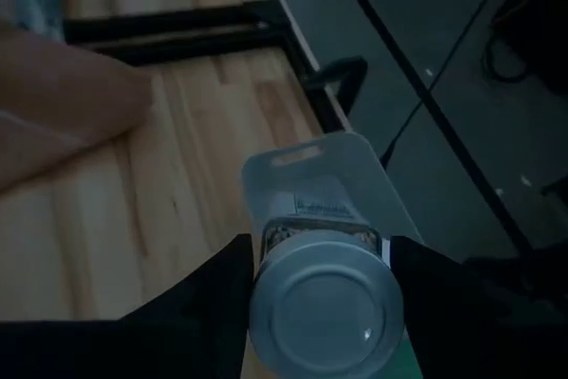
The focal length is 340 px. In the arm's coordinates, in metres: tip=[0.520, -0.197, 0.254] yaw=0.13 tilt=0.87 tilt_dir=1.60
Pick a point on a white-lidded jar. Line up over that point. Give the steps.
White-lidded jar: at (323, 300)
Spot straight below the gripper: (329, 249)
Gap right in the image ≈ -0.004 m
Gap up in the image ≈ -0.019 m
Image right, in the arm's axes = (cos(yaw), sin(yaw)) = (cos(0.13), sin(0.13)) = (0.992, 0.130)
Image up, in the arm's axes = (-sin(yaw), cos(yaw)) = (-0.130, 0.992)
Move = gap right · image right + gap up · image up = -0.004 · (0.992, 0.130) + (-0.019) · (-0.130, 0.992) = (-0.001, -0.019) m
Goal = tip + move = (0.520, -0.197) + (-0.001, -0.019) = (0.519, -0.216) m
Length of the move = √((-0.001)² + (-0.019)²) = 0.019 m
Lined up before the move (within 0.02 m)? 0.019 < 0.02, so yes
